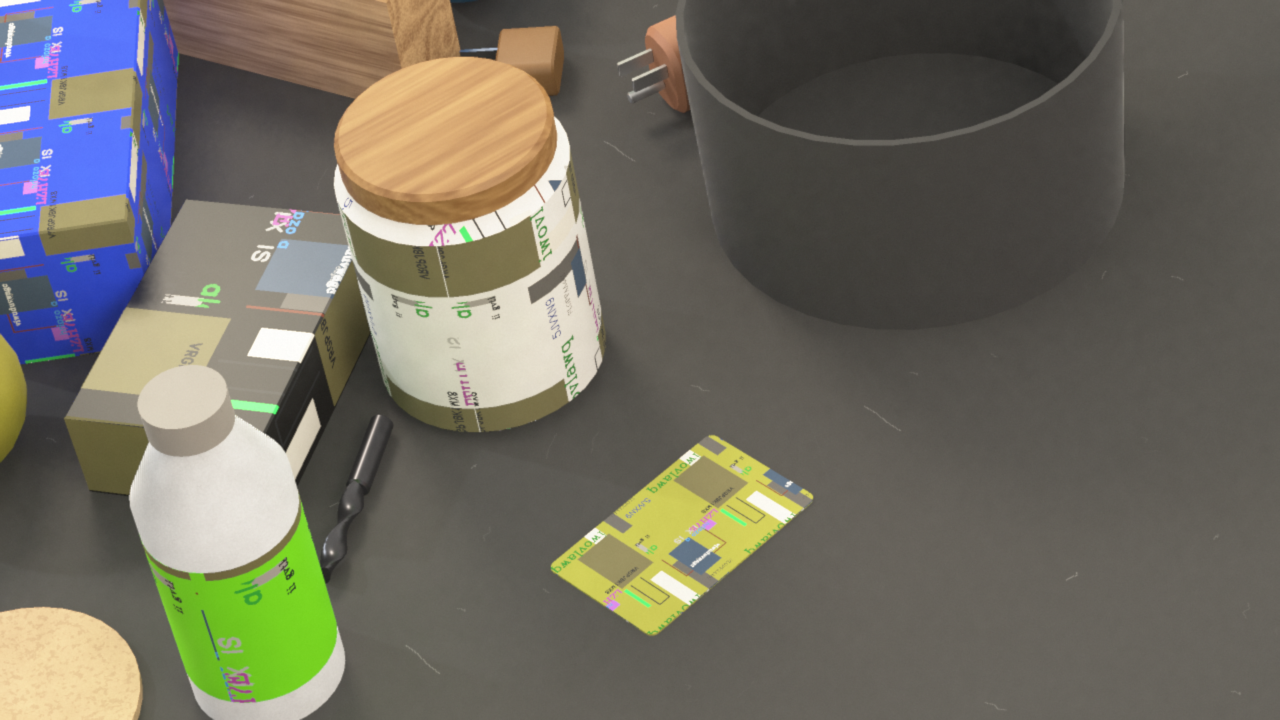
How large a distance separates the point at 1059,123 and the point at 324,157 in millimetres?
332

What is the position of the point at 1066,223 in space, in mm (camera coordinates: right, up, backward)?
(162, 52, -1290)

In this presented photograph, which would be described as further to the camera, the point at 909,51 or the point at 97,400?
the point at 909,51

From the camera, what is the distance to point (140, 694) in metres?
1.21

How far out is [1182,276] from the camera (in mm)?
1301

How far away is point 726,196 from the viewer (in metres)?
1.31

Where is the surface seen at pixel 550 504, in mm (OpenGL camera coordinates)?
(-33, -53, -1258)

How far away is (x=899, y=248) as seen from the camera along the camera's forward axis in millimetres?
1270

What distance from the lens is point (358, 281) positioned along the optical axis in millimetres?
1271

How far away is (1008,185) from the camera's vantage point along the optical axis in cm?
125.7

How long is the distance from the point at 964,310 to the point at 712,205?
0.11m

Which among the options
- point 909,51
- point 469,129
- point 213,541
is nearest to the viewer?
point 213,541

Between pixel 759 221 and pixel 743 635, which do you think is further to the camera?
pixel 759 221

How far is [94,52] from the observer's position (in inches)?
54.49

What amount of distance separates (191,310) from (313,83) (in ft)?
0.60

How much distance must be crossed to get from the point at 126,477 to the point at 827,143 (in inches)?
11.51

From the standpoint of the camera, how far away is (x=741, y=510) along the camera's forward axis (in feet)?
4.08
